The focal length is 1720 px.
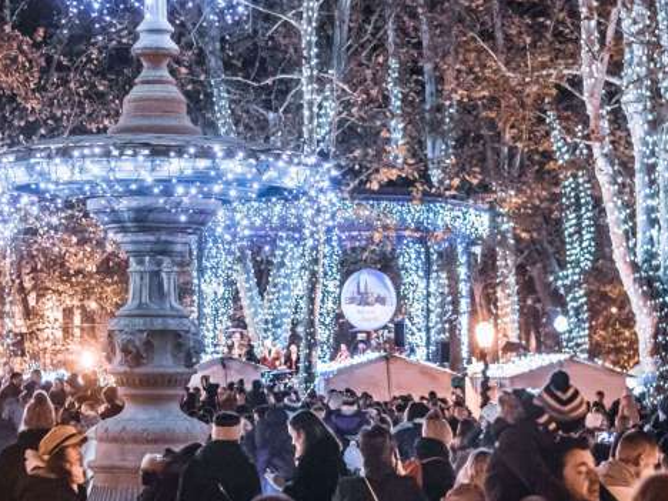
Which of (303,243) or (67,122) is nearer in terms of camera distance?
(303,243)

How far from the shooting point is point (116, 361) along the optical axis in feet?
59.5

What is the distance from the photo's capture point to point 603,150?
100 feet

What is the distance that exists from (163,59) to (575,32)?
23695 mm

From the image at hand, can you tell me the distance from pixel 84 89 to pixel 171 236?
79.4 ft

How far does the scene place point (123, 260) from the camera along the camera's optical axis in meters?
53.5

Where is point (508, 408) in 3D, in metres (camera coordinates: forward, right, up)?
(11.64, 1.17, -1.06)

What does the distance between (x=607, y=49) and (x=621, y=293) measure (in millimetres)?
20732

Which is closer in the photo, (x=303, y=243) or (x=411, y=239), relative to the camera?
(x=303, y=243)

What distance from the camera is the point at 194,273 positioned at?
44.1 metres

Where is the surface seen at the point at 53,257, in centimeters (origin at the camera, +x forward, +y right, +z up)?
(5144, -844, -22)

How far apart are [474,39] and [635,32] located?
218 inches

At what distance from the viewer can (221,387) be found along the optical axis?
27.0 metres

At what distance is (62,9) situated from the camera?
48092 millimetres

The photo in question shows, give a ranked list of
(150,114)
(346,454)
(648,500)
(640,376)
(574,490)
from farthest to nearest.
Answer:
(640,376) → (150,114) → (346,454) → (574,490) → (648,500)

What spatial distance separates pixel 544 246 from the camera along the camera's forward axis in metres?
55.0

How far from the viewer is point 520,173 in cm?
5267

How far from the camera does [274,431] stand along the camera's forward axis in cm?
1491

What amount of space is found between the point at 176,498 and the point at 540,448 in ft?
10.9

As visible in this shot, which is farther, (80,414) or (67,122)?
(67,122)

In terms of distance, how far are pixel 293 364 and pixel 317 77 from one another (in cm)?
654

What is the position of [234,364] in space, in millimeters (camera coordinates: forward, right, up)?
(31940, -1843, -2118)

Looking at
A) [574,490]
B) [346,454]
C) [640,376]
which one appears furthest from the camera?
[640,376]
